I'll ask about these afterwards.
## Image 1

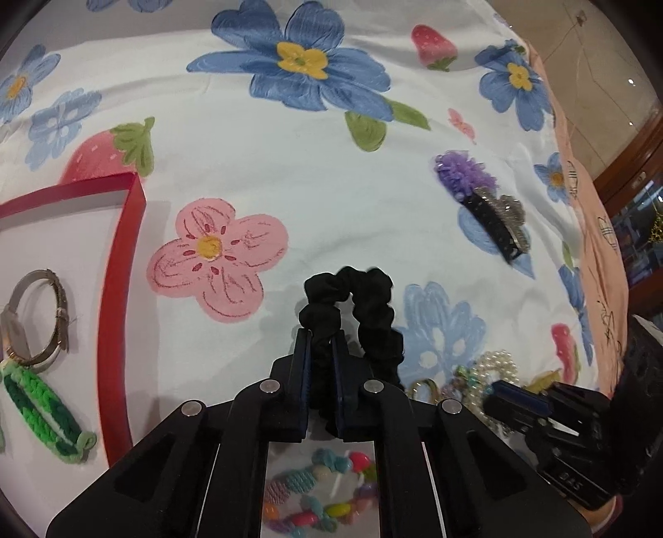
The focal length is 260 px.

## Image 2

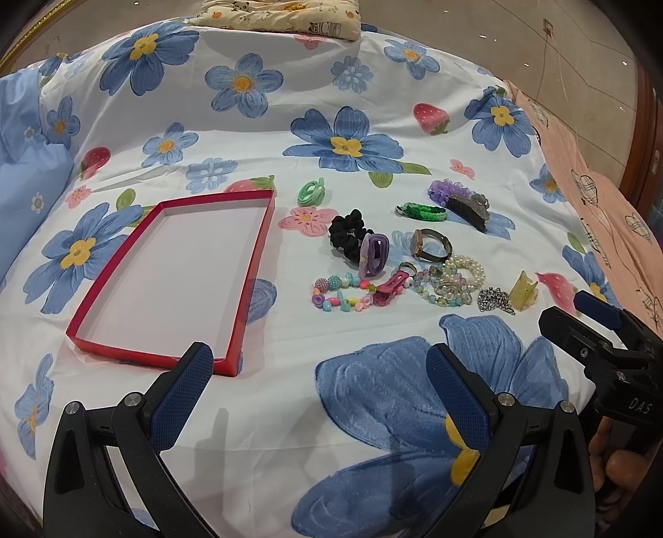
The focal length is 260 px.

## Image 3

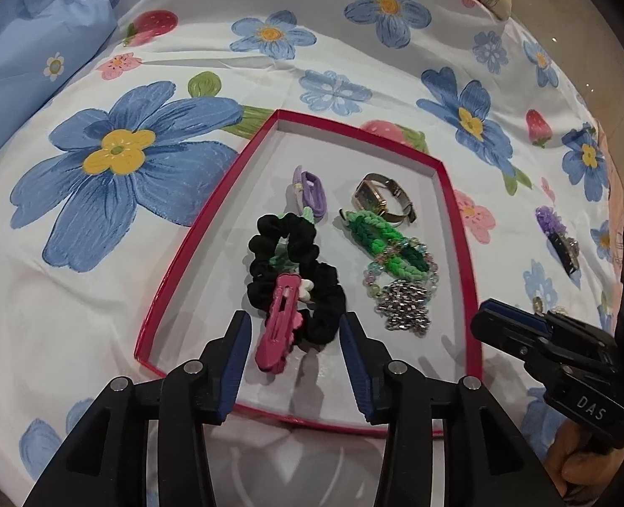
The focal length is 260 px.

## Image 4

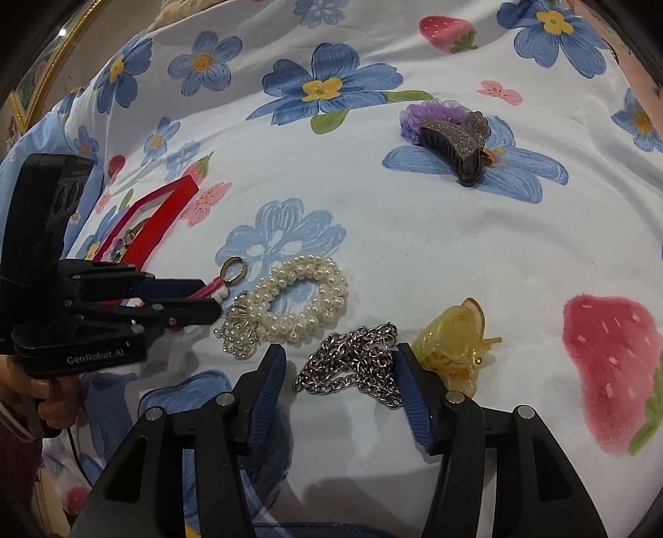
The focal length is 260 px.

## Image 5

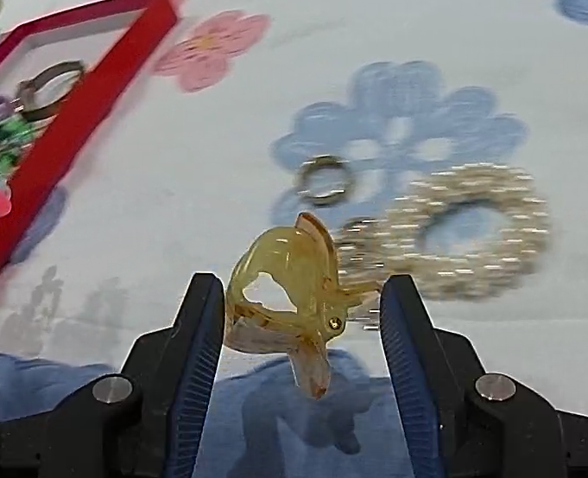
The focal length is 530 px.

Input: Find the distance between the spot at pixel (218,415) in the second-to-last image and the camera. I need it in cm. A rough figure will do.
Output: 7
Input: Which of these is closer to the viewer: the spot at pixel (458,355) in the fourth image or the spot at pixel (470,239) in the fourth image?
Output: spot at pixel (458,355) in the fourth image
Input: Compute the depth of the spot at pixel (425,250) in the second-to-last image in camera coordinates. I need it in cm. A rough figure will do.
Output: 15
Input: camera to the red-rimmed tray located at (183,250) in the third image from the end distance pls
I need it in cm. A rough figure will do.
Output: 15
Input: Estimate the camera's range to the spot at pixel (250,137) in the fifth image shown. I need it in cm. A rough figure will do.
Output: 26
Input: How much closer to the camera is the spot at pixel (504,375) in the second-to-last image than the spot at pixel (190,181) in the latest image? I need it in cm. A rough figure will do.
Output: 17
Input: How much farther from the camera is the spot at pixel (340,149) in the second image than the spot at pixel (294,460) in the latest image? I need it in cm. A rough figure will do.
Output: 40
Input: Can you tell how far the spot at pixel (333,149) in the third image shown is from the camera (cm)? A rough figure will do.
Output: 28
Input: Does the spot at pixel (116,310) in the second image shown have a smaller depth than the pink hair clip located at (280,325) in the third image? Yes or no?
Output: no
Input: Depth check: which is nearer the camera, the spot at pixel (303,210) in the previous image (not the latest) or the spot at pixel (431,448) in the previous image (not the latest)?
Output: spot at pixel (431,448) in the previous image (not the latest)
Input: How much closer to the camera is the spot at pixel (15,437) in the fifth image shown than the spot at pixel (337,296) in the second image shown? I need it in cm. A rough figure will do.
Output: 18
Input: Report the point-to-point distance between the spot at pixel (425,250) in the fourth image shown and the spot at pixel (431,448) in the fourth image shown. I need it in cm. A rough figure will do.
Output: 11
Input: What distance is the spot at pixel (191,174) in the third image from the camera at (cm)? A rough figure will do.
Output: 20
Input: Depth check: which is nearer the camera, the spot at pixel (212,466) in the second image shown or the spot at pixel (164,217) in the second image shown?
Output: spot at pixel (212,466) in the second image shown
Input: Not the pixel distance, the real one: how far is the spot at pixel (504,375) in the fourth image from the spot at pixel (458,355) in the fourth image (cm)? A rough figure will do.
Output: 4
